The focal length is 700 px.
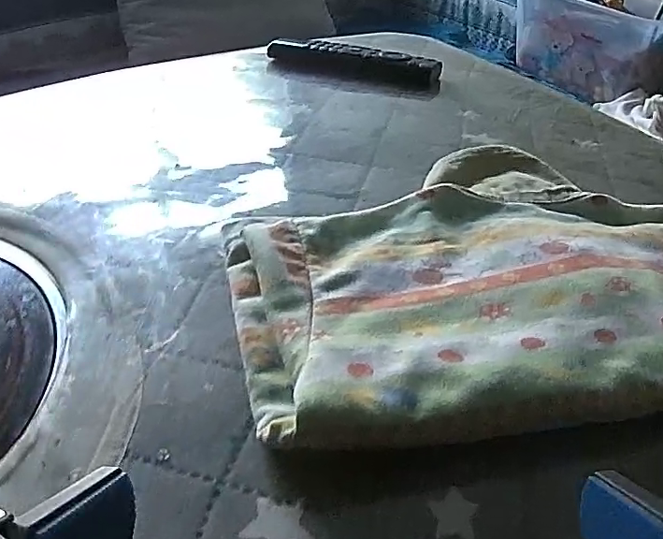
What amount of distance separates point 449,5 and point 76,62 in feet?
3.56

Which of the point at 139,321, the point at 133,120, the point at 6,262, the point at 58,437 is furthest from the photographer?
the point at 133,120

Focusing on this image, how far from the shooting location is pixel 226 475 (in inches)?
9.23

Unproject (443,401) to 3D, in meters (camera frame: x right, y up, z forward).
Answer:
(0.039, -0.046, 0.238)

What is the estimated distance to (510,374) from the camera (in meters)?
0.25

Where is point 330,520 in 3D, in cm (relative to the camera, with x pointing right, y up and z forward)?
(-0.1, -8.3, 22.0)

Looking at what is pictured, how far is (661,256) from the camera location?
1.119ft

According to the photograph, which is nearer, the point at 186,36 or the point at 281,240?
the point at 281,240

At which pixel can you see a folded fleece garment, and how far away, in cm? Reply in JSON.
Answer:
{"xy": [524, 305], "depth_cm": 28.7}

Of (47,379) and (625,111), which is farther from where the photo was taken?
(625,111)

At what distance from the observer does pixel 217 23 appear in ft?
5.91

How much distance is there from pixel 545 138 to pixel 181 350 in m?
0.35

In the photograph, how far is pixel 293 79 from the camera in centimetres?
60.8

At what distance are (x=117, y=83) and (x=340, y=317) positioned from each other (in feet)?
1.36

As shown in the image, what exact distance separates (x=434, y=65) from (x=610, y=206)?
11.10 inches

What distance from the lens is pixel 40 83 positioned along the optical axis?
1622 mm

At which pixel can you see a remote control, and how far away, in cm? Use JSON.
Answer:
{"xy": [355, 62], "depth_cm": 62.7}

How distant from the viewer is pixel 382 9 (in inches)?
84.16

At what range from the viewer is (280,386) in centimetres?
26.5
